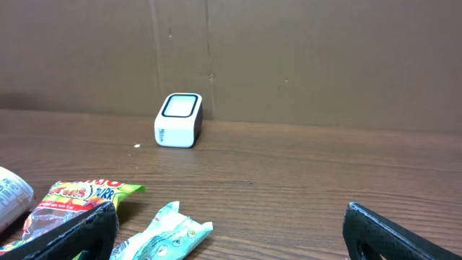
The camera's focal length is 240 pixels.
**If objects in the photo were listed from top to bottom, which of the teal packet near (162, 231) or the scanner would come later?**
The teal packet.

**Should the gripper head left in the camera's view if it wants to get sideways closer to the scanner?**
Yes.

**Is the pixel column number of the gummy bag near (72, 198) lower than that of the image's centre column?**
Yes.

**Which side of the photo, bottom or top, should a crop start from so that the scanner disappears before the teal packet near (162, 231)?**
Top.

